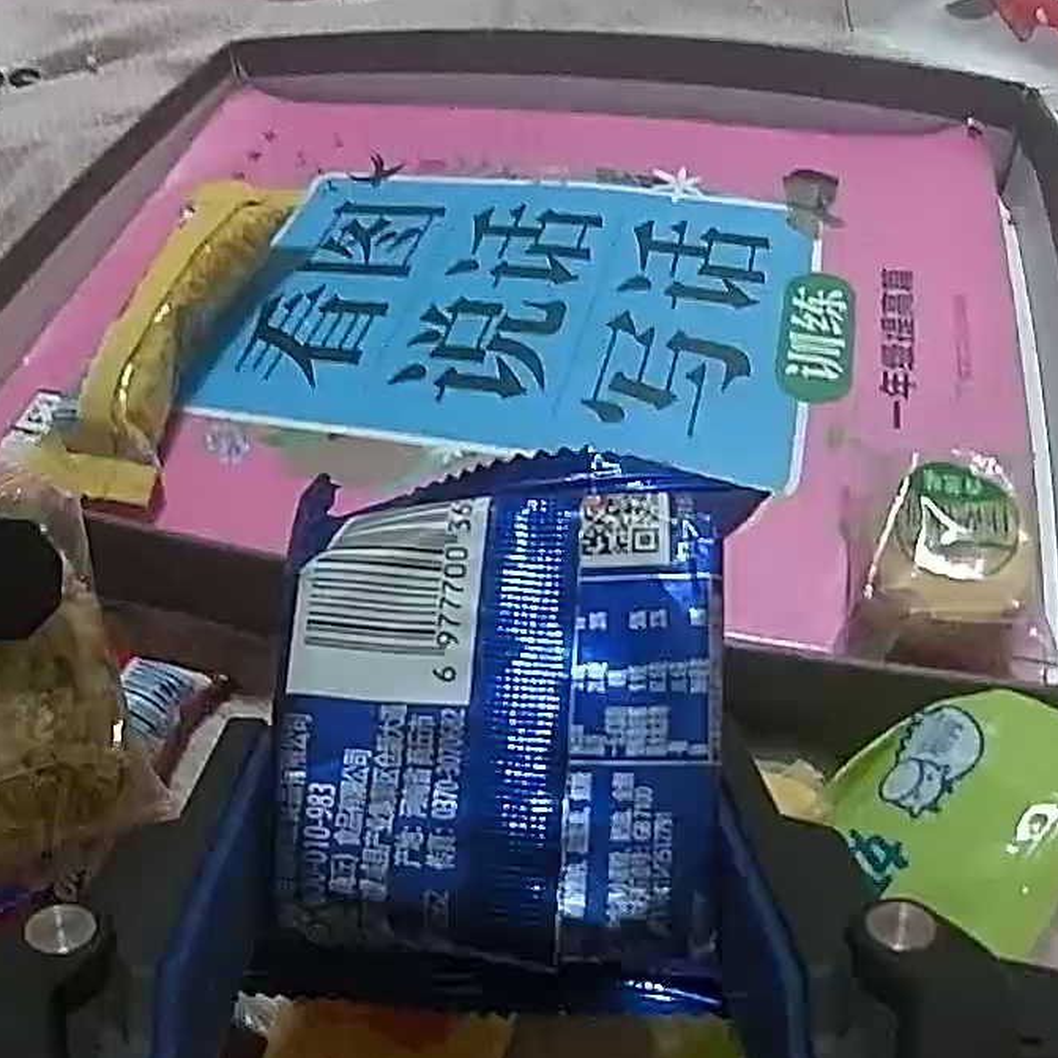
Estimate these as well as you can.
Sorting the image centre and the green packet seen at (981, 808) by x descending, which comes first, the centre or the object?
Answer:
the object
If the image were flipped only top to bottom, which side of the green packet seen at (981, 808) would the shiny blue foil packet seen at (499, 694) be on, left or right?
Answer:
left
